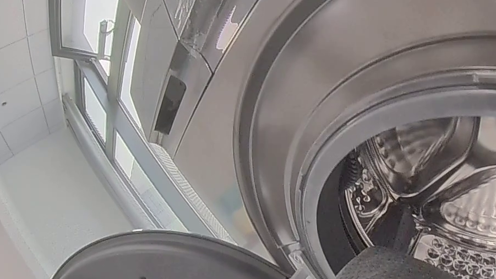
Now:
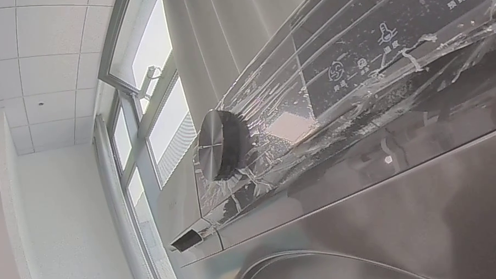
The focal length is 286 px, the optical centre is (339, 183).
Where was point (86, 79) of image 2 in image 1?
[41, 61]
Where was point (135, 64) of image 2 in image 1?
[86, 28]
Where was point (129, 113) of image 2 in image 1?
[94, 80]
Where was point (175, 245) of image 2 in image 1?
[160, 130]
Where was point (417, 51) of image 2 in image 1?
out of view
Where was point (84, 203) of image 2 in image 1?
[77, 187]
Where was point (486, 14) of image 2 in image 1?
out of view
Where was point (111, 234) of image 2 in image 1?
[112, 208]
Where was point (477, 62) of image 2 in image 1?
out of view
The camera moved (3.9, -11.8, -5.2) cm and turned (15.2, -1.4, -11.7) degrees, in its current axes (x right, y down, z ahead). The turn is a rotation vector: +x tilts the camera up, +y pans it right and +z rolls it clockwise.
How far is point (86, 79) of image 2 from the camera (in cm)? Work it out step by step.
In image 1: (41, 61)
Lens distortion: too large to triangulate
Estimated depth ≈ 229.6 cm
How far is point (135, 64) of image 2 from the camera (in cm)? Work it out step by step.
In image 1: (86, 28)
Lens distortion: too large to triangulate
Estimated depth ≈ 229.4 cm
